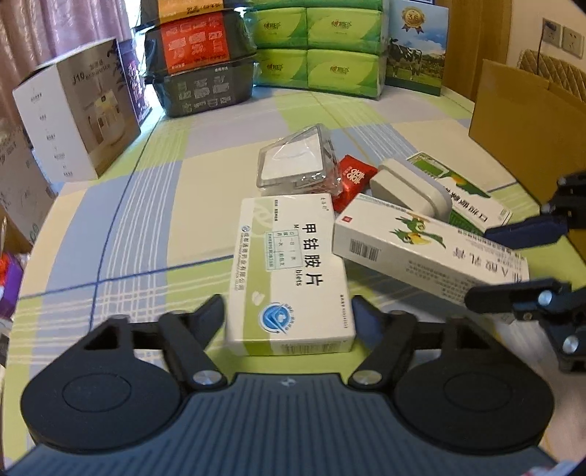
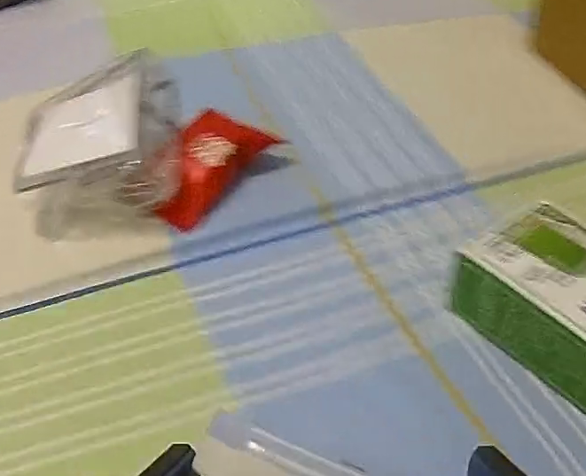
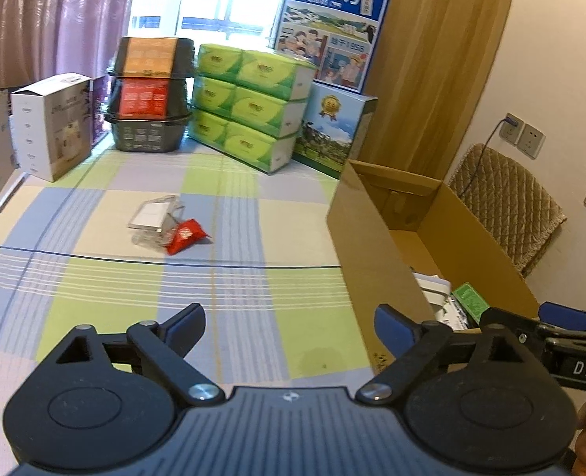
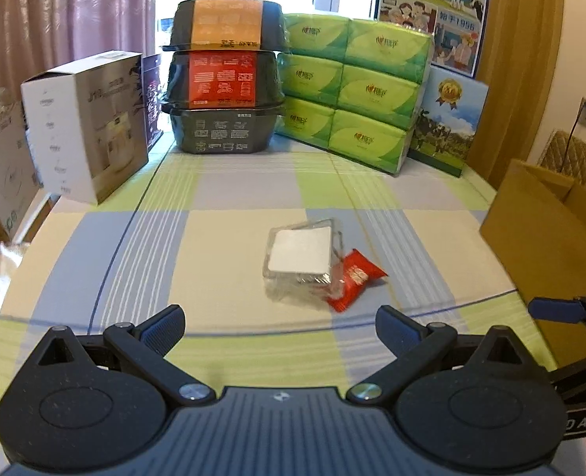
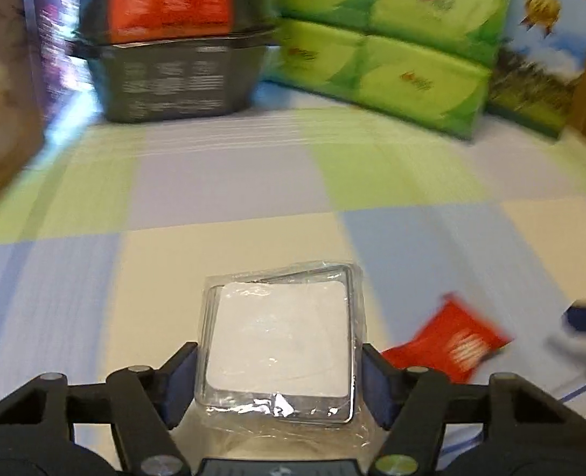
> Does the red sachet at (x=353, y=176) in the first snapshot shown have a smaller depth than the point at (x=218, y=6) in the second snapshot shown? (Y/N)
Y
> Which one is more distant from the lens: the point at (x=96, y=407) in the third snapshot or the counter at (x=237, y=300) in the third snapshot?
The counter at (x=237, y=300) in the third snapshot
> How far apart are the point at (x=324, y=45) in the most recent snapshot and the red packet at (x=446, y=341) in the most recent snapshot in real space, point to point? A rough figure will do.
34 centimetres
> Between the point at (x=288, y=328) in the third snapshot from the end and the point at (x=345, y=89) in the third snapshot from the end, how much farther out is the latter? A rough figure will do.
26 centimetres
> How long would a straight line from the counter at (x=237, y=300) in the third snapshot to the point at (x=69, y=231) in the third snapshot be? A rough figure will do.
29 centimetres
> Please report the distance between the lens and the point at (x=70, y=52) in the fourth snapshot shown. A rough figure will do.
83 centimetres
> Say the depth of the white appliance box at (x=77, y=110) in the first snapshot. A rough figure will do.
24 centimetres
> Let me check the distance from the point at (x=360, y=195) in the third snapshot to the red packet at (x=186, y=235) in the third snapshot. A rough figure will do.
25 centimetres
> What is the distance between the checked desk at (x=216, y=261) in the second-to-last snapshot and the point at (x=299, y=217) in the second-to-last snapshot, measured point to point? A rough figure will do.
12 centimetres
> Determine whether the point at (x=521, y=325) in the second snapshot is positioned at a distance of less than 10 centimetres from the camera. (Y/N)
N
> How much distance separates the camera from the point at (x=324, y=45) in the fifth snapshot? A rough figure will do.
39 centimetres
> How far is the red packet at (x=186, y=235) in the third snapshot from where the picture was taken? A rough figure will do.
40 centimetres
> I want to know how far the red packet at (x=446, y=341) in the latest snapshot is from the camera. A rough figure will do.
18 centimetres
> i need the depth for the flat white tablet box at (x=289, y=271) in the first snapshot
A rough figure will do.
17 centimetres
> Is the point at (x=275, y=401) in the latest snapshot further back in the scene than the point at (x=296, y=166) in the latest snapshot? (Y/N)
N
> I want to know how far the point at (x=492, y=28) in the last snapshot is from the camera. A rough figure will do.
30 centimetres
